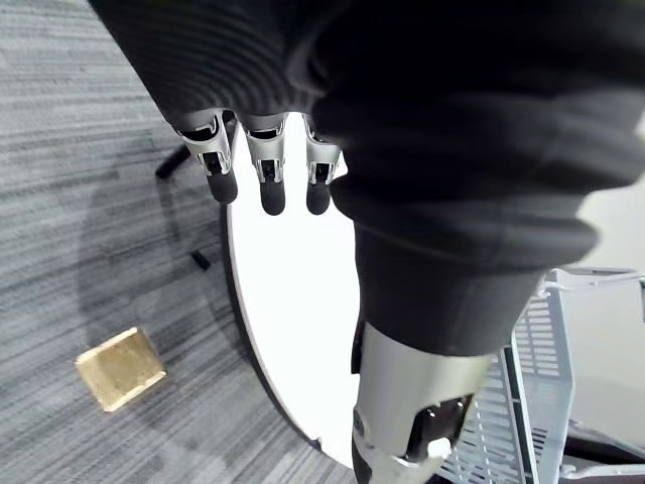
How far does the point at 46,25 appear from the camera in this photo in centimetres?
51.1

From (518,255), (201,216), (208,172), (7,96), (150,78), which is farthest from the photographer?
(201,216)

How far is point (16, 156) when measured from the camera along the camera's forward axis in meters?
0.47

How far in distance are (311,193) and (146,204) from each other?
552 millimetres

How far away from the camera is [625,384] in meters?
0.82

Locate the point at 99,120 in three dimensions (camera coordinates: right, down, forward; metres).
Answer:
(-0.419, -0.239, 0.555)

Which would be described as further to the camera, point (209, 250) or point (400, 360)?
point (209, 250)

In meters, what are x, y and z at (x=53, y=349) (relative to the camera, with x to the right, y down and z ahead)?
(-0.436, 0.154, 0.482)

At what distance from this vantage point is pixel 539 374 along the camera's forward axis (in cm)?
60.1

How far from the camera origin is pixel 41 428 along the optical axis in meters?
0.46

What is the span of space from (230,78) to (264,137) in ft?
0.26

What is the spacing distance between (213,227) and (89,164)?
24.1cm

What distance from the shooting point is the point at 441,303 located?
54 millimetres

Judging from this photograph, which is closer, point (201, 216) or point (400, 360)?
point (400, 360)

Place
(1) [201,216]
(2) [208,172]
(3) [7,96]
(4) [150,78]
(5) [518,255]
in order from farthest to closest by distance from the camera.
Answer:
(1) [201,216] > (3) [7,96] > (2) [208,172] > (4) [150,78] > (5) [518,255]

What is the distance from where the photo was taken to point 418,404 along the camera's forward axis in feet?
0.21

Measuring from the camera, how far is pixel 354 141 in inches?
2.22

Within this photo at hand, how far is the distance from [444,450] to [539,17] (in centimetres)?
8.0

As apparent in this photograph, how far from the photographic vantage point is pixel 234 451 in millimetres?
662

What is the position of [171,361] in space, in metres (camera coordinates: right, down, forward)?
(-0.308, 0.214, 0.597)

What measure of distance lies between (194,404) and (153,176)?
0.46 m

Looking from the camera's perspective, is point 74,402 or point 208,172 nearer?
point 208,172

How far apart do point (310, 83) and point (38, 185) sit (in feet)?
2.08
